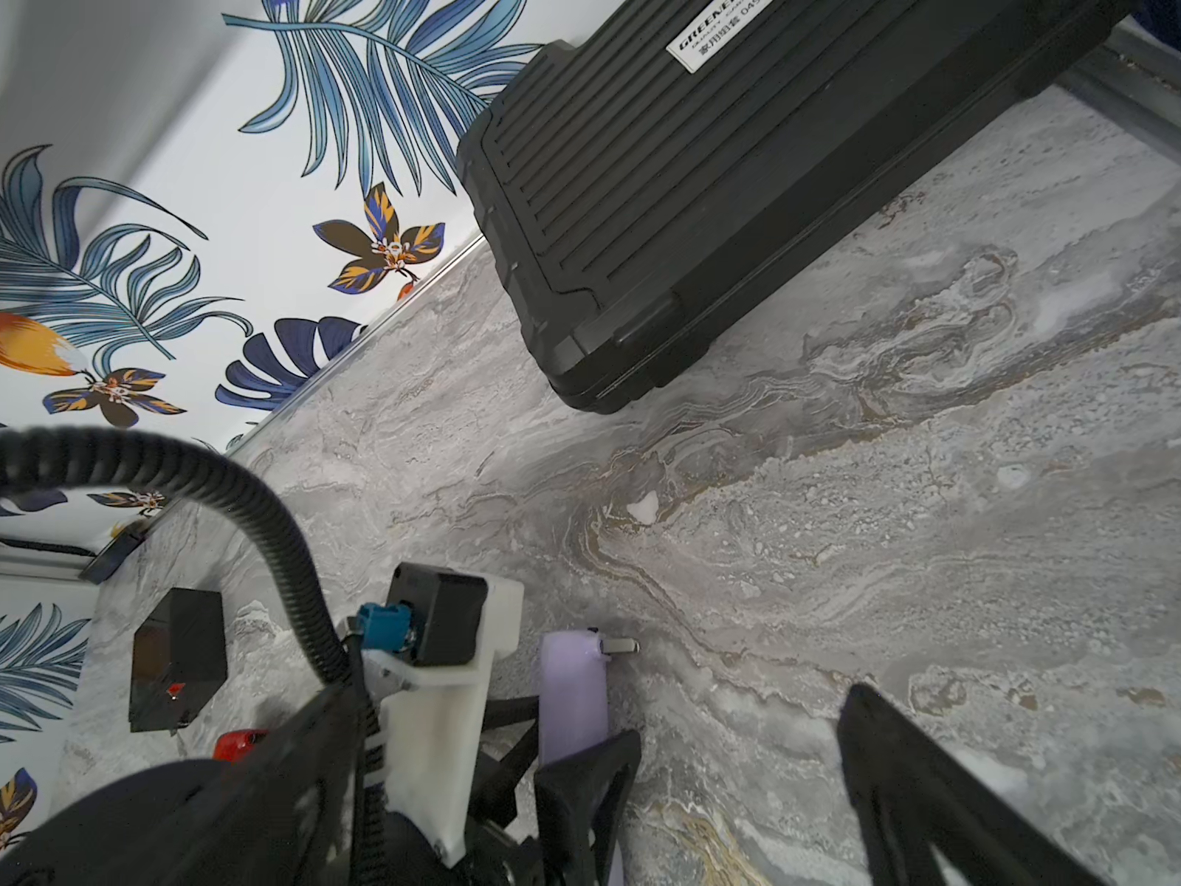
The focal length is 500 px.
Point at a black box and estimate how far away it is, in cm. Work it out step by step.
Pixel: (181, 656)
Edges: (132, 658), (226, 663)
Size in pixels = sqrt((226 - 132)^2 + (663 - 658)^2) = 94 px
True size: about 9.1 cm
Distance = focal length * true size / size in pixels = 500 * 9.1 / 94 = 48.4 cm
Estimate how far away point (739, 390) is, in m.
0.30
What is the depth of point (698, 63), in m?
0.30
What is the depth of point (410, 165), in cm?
46.8
